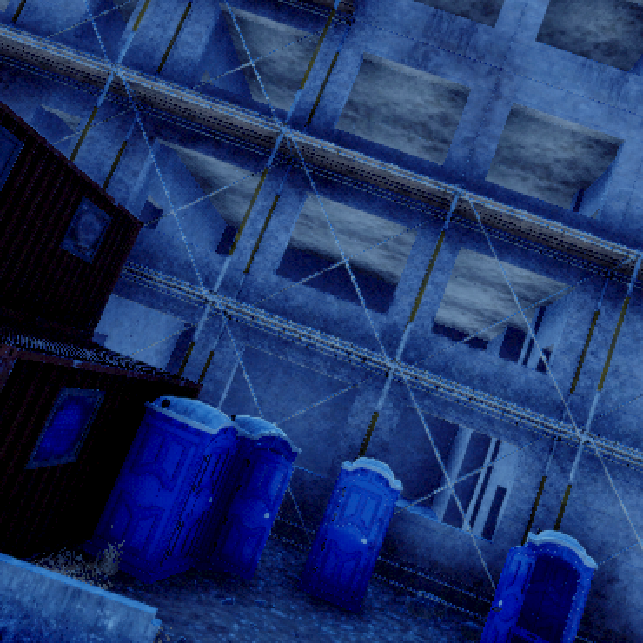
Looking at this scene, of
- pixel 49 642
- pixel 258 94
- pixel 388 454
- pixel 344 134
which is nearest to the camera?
pixel 49 642

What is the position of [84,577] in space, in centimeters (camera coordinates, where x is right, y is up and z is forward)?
(-294, -323, 718)

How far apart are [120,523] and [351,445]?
580cm

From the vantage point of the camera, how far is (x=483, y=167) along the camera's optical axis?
13.5 m

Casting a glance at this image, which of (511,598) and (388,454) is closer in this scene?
(511,598)

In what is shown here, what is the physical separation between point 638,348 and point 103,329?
13.9 meters

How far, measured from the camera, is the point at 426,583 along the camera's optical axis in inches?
472

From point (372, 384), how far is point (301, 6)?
9.93m

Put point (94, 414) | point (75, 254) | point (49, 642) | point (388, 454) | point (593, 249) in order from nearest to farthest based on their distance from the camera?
point (49, 642) < point (94, 414) < point (75, 254) < point (593, 249) < point (388, 454)

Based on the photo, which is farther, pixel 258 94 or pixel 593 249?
pixel 258 94

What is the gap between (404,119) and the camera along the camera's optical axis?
686 inches

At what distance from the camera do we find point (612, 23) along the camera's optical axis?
51.4 ft

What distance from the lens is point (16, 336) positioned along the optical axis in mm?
6637

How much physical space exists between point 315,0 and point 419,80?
3376 millimetres

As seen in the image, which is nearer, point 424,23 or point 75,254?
point 75,254

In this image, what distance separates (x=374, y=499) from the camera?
9693mm

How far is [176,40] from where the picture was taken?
14689 millimetres

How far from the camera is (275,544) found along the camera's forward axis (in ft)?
38.3

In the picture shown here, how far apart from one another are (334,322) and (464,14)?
11.7 metres

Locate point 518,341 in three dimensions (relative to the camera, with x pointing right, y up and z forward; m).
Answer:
(7.51, -0.76, 20.41)

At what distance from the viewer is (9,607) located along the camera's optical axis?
5219 mm

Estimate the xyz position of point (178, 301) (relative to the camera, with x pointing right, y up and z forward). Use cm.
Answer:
(-333, 46, 1352)

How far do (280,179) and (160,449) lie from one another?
7.88 m
